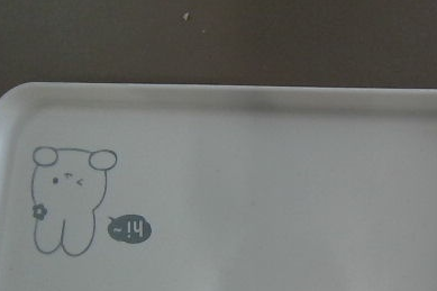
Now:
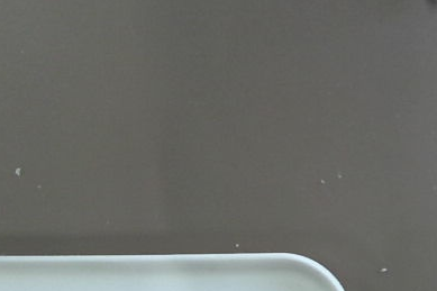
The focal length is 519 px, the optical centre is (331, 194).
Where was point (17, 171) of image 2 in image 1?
[185, 16]
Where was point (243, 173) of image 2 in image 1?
[410, 22]
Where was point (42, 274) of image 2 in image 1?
[189, 114]
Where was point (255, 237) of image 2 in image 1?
[415, 85]
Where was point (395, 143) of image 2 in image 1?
out of view
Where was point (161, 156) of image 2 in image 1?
[328, 4]
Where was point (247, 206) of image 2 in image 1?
[411, 54]
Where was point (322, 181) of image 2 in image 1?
out of view
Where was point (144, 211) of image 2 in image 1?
[302, 57]
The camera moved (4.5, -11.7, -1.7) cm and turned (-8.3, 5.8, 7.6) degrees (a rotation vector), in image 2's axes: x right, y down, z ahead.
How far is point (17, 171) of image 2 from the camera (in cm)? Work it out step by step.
Same point in image 1: (185, 16)
Lens distortion: small
Without the rotation = (185, 16) rotated by (8.3, -5.8, -7.6) degrees = (85, -54)
Parallax in y = -54 - 171 = -225 px
Pixels from centre = -54 - 194 = -248 px
Depth = (focal length * move down - pixels from centre * move ahead) / parallax = (519 * (-11.7) - (-248) * (-1.7)) / (-225) = (-6072.3 - 421.6) / (-225) = -6493.9 / (-225) = 28.9 cm
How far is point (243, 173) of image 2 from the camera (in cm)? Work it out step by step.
Same point in image 1: (410, 22)
Lens distortion: small
Without the rotation = (410, 22) rotated by (8.3, -5.8, -7.6) degrees = (330, -70)
Parallax in y = -70 - 173 = -243 px
Pixels from centre = -70 - 194 = -264 px
Depth = (focal length * move down - pixels from centre * move ahead) / parallax = (519 * (-11.7) - (-264) * (-1.7)) / (-243) = (-6072.3 - 448.8) / (-243) = -6521.1 / (-243) = 26.8 cm
